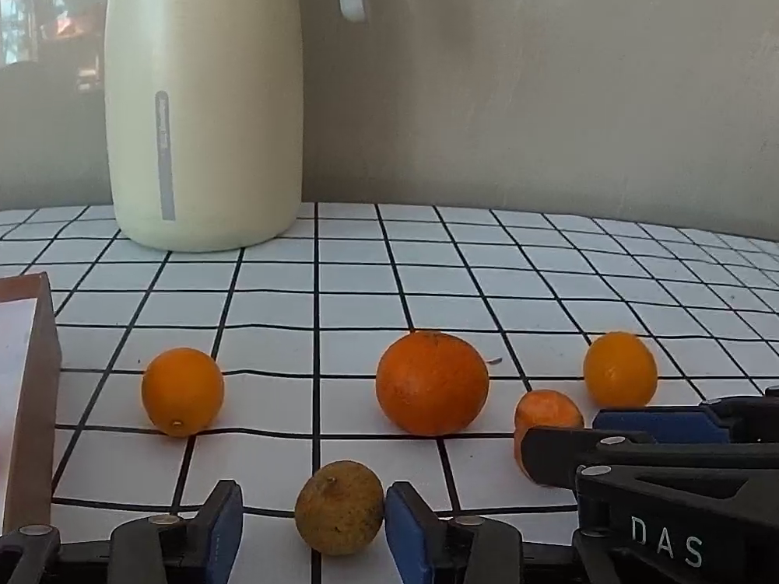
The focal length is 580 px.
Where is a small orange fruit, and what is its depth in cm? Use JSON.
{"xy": [181, 384], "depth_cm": 20.8}
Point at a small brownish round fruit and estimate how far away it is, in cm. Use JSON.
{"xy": [342, 500], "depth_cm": 14.9}
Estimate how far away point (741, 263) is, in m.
0.398
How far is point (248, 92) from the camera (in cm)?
32.2
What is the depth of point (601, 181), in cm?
47.3
